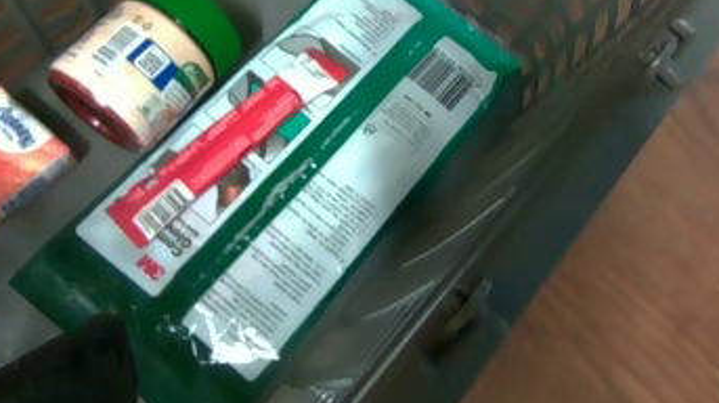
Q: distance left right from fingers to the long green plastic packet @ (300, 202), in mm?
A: 87 millimeters left
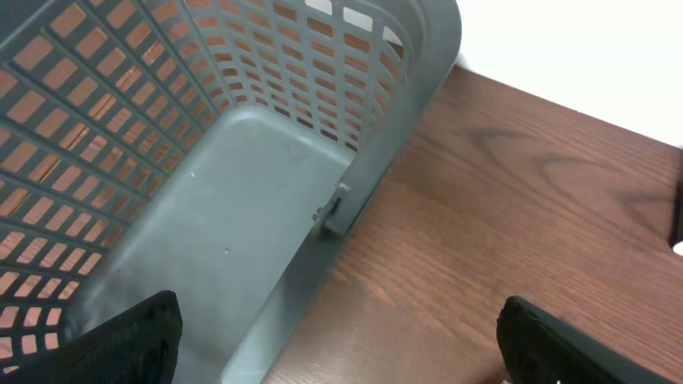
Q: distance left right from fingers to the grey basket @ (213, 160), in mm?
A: 173 millimeters left
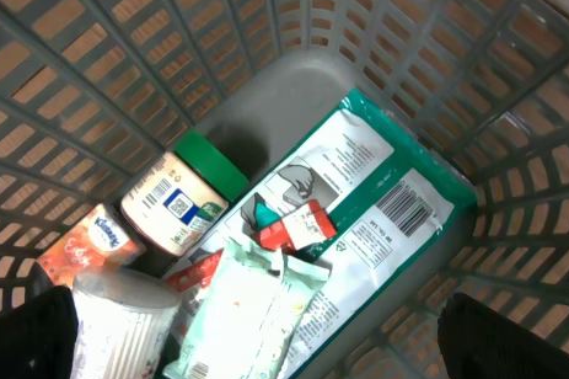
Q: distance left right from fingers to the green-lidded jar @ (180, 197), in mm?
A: 61 millimeters left
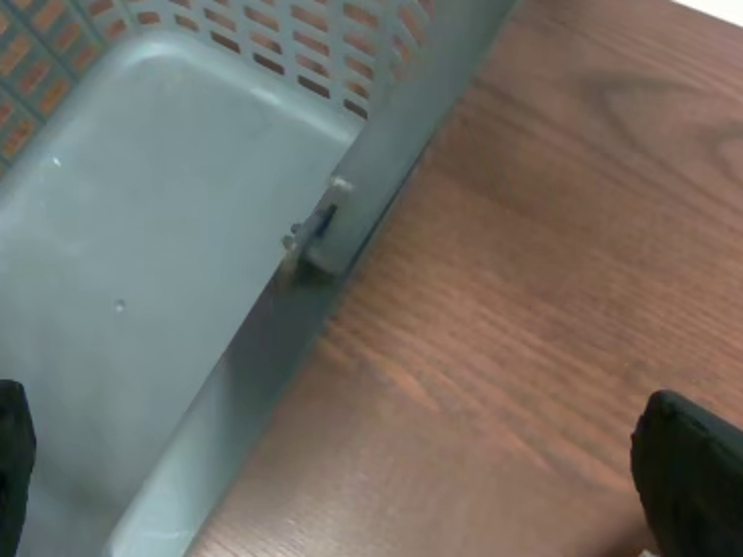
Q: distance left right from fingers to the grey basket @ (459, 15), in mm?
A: 32 millimeters right
